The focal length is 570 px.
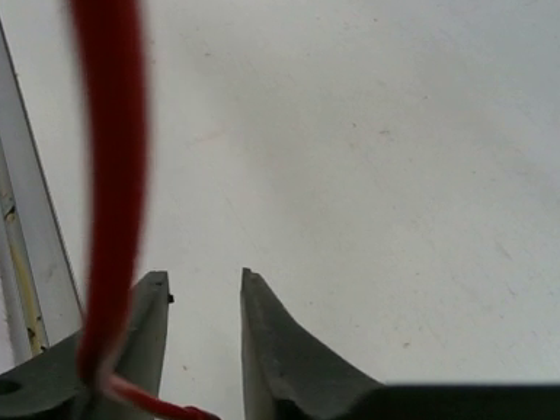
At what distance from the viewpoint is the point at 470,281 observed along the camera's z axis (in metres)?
0.293

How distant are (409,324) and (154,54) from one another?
26.7 centimetres

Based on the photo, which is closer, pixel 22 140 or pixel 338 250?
pixel 338 250

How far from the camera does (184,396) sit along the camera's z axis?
9.83 inches

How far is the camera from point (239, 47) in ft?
1.383

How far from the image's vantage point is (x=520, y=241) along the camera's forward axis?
1.016 ft

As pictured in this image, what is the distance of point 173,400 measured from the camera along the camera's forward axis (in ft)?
0.814

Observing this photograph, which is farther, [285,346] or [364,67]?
[364,67]

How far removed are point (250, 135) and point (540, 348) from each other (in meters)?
0.198

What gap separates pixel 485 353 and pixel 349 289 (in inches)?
2.66

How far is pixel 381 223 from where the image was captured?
316 mm

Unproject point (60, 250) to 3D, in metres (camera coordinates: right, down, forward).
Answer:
(-0.121, 0.022, 0.302)

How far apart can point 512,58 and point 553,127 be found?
70 mm

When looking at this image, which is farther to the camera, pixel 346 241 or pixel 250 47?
pixel 250 47

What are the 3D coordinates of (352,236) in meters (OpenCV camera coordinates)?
(0.038, 0.014, 0.310)

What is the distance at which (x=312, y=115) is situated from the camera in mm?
373

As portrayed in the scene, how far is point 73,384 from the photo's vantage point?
7.4cm

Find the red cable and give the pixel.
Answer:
[104, 85]
